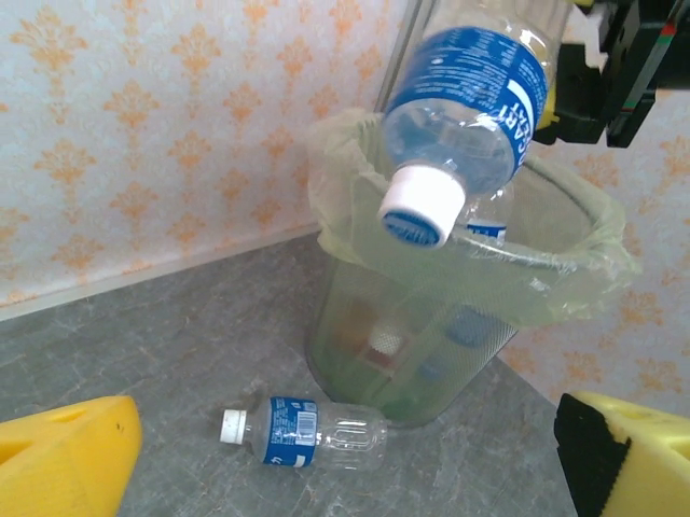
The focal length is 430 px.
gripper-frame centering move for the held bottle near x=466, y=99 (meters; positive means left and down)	-0.046, -0.057
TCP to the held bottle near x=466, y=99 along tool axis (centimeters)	10.4
